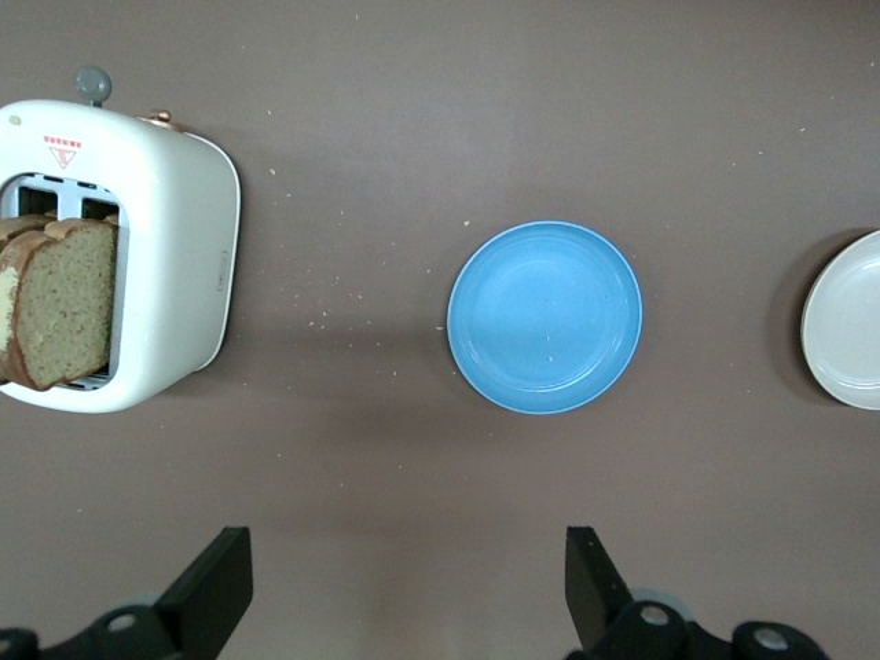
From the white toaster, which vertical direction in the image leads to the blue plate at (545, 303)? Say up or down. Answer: down
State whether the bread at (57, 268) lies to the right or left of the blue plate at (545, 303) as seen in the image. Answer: left
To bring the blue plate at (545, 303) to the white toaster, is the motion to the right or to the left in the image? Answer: left
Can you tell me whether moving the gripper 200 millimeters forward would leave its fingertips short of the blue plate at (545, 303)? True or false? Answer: true
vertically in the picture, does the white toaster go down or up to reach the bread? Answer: down
